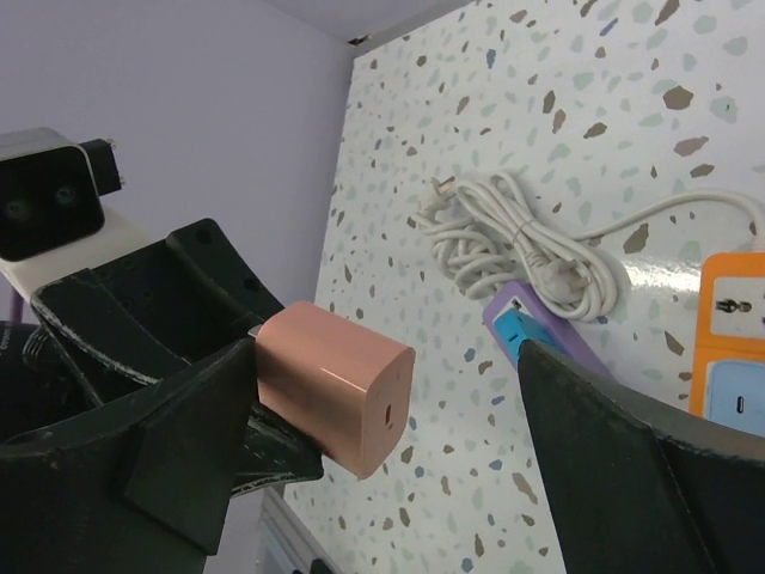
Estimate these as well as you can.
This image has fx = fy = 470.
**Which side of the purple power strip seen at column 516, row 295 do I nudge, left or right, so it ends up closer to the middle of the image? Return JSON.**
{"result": "right"}

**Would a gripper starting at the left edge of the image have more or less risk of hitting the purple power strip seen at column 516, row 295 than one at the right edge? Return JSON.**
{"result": "less"}

